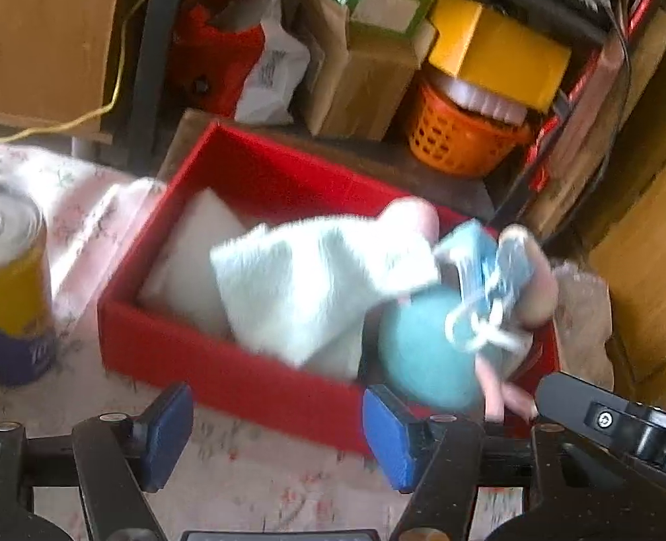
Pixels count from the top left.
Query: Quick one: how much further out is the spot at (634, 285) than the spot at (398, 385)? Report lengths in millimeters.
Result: 449
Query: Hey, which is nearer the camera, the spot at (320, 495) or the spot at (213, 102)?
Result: spot at (320, 495)
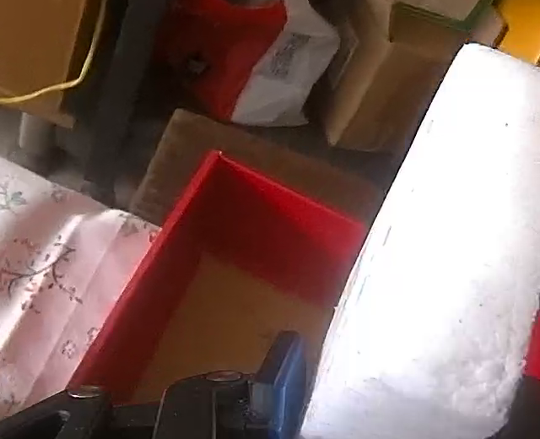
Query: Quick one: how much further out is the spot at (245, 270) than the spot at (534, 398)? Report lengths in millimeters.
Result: 299
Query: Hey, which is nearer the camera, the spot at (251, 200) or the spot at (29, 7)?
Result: spot at (251, 200)
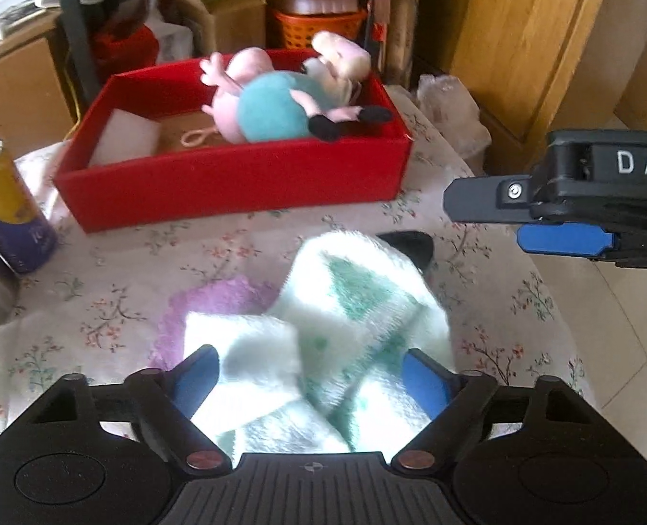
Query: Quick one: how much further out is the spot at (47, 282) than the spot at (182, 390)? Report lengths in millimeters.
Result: 141
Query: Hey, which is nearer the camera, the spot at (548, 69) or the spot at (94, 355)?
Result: spot at (94, 355)
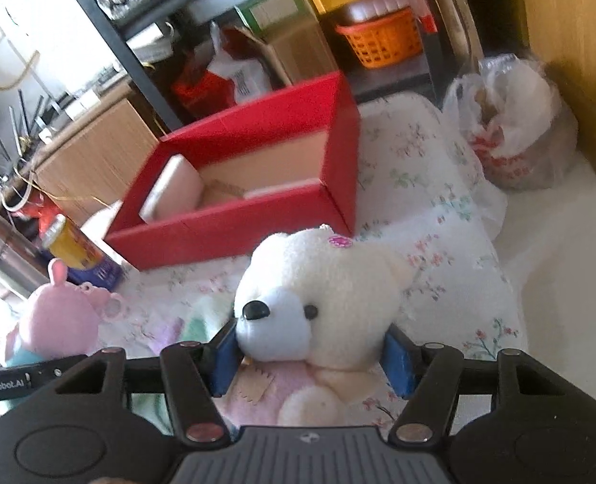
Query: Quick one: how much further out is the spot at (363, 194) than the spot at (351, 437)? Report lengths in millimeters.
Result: 273
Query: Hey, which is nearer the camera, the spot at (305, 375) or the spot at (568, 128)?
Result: spot at (305, 375)
